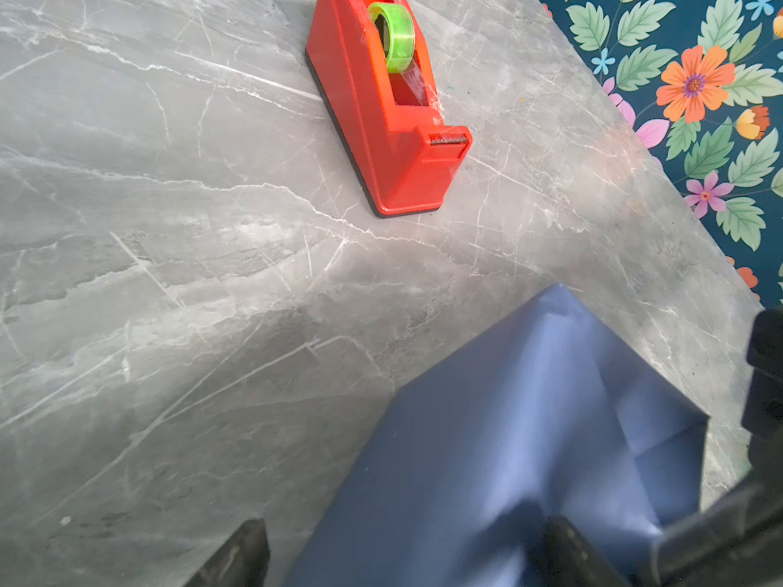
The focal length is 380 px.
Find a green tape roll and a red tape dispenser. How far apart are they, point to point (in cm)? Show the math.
Green tape roll: pixel (392, 20), depth ≈ 24.9 cm
Red tape dispenser: pixel (366, 41), depth ≈ 24.6 cm
Difference across the image ≈ 2.3 cm
Depth difference = 24.9 − 24.6 = 0.3 cm
Straight-line distance = √(difference across the image² + depth difference²) = √(2.3² + 0.3²) = 2.3 cm
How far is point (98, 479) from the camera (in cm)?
16.3
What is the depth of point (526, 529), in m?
0.092
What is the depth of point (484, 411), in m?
0.111
